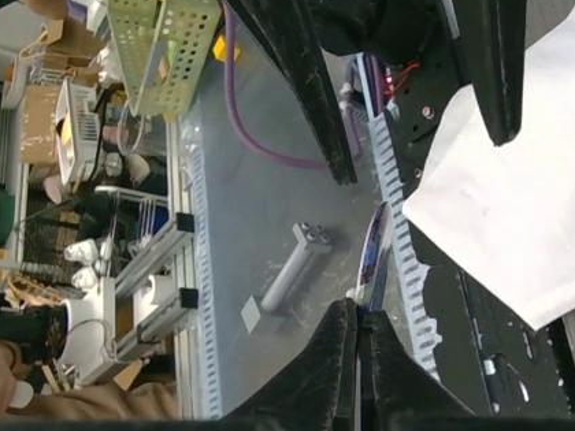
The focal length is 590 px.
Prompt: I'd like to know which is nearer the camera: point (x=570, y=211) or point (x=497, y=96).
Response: point (x=497, y=96)

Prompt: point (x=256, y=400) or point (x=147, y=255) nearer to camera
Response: point (x=256, y=400)

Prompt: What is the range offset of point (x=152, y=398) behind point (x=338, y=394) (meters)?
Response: 0.949

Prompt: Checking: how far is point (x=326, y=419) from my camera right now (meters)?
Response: 0.075

